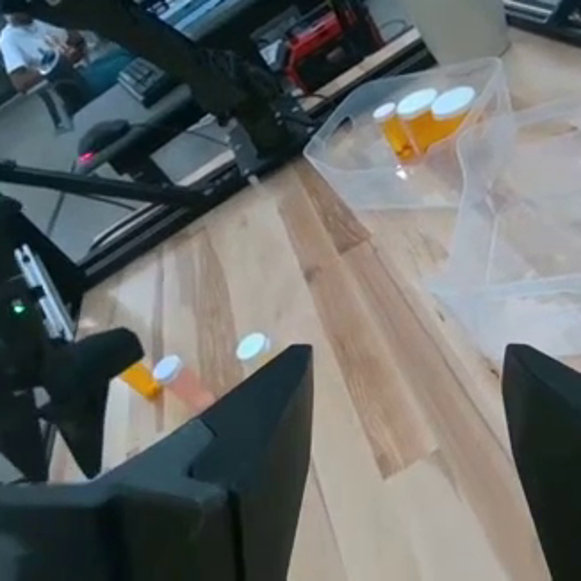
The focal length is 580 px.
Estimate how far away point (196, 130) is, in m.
1.171
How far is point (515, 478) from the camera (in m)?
0.341
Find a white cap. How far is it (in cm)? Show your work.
Location: (455, 102)
Edges: (431, 110), (475, 95)
Span in pixels = sqrt((475 - 431)**2 + (110 - 95)**2) = 46 px
Actual span ~ 4.4 cm
Distance from the camera = focal length * actual span / span in pixels = 580 * 4.4 / 46 = 55.5 cm
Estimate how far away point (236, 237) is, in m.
0.745
